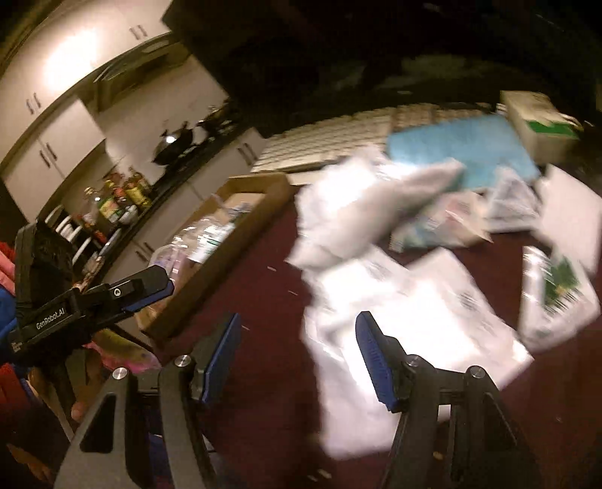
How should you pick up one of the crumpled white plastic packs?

Pinch a raised fold gently and lift slowly

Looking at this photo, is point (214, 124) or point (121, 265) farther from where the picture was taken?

point (214, 124)

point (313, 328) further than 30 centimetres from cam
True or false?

false

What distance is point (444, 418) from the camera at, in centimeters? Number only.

9

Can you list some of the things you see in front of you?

White plastic packs, a keyboard, a cardboard tray, a blue item, a small box

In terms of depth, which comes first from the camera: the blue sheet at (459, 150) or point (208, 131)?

blue sheet at (459, 150)

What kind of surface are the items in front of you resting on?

They are on a dark reddish-brown tabletop.

